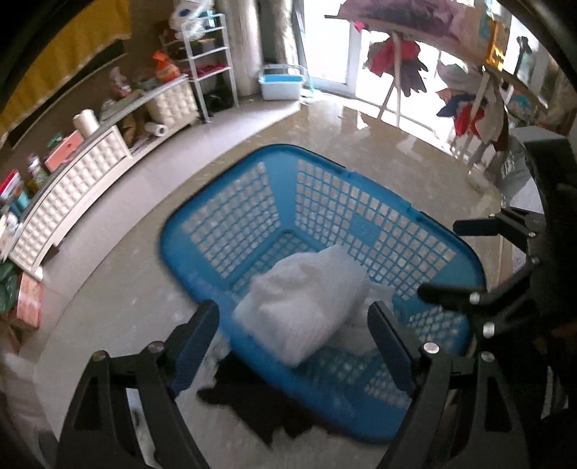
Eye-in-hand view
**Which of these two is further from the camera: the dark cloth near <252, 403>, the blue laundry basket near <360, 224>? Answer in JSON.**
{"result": "blue laundry basket"}

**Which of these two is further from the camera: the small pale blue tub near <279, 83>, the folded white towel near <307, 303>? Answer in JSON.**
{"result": "small pale blue tub"}

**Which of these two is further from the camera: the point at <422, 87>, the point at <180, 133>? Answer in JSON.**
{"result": "point at <180, 133>"}

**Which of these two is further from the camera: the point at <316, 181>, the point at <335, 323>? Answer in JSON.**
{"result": "point at <316, 181>"}

